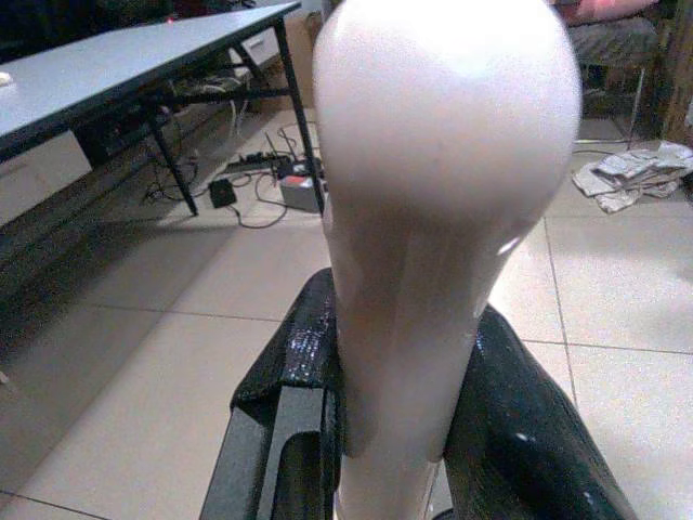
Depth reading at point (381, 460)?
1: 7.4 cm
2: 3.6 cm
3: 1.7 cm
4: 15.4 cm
1
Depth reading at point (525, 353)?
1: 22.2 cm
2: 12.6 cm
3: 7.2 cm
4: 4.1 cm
3
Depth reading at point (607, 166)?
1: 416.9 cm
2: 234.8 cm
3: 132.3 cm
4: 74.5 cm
3
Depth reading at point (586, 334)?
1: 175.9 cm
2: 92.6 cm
2
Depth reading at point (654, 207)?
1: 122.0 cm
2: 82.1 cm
1
